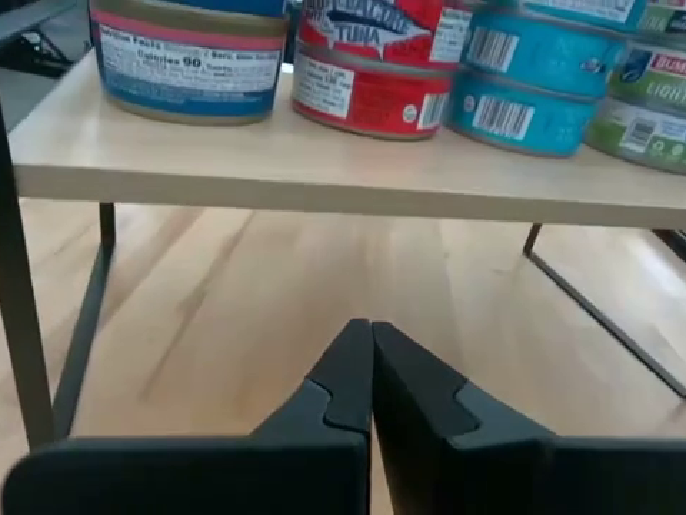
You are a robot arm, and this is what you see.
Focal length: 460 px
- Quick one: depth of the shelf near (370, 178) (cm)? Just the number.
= 17.8
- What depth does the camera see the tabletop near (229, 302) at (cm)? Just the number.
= 32.4
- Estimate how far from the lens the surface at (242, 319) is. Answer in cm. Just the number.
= 31.1
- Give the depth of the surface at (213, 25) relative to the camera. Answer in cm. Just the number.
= 17.4
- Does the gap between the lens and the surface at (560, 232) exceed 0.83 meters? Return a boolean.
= False
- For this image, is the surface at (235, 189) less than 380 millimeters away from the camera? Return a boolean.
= True
